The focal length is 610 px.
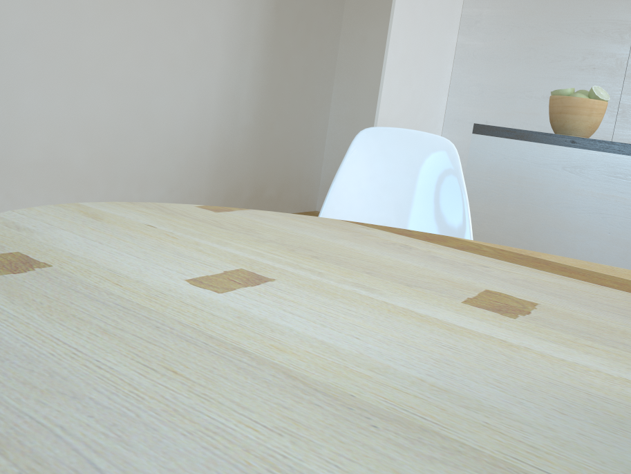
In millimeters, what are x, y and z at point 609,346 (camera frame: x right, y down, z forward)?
(290, 107, 609)

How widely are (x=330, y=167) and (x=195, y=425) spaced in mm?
5243

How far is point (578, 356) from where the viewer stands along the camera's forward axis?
1.87ft

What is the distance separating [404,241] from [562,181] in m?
1.40

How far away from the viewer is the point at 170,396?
15.4 inches

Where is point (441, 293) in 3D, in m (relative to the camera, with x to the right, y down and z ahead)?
(0.15, 0.07, 0.71)

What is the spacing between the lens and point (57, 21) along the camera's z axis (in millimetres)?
3186

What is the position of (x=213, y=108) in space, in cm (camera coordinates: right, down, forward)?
(-72, -90, 428)

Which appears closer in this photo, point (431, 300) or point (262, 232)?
point (431, 300)

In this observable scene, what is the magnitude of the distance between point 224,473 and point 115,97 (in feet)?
11.8

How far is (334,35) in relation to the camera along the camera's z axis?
208 inches

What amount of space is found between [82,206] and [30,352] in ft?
1.73

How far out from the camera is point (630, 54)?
3.57 metres

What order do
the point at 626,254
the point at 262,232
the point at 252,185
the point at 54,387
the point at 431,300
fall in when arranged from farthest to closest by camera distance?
the point at 252,185 > the point at 626,254 > the point at 262,232 > the point at 431,300 > the point at 54,387

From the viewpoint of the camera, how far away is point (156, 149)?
395 centimetres

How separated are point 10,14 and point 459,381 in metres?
3.22

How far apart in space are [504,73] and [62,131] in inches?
109

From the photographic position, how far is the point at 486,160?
2312 mm

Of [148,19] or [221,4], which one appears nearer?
[148,19]

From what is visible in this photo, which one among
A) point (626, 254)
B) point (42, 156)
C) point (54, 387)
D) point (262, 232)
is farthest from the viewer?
point (42, 156)

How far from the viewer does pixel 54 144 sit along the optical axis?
335 centimetres

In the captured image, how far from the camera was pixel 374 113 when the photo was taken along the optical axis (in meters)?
5.24

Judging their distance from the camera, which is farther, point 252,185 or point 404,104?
point 252,185
